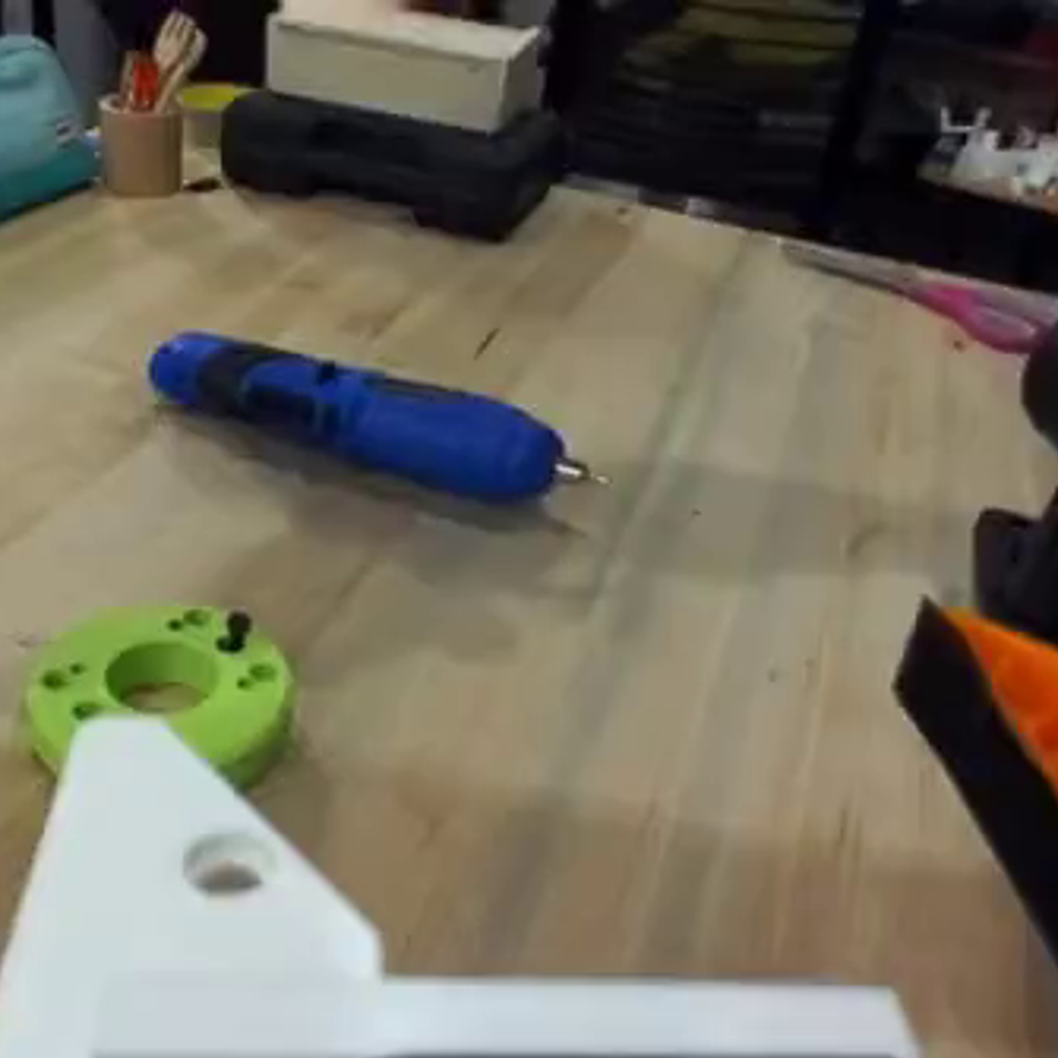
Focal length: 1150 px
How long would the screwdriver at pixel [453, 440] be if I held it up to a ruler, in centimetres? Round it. Somewhere around 22 centimetres.
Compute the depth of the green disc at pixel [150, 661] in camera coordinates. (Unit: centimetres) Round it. 40 centimetres, roughly.
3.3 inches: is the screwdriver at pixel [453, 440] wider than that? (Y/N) N
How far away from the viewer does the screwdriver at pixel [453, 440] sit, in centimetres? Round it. Close to 51 centimetres.
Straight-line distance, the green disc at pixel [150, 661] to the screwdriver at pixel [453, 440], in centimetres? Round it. 18 centimetres or so.
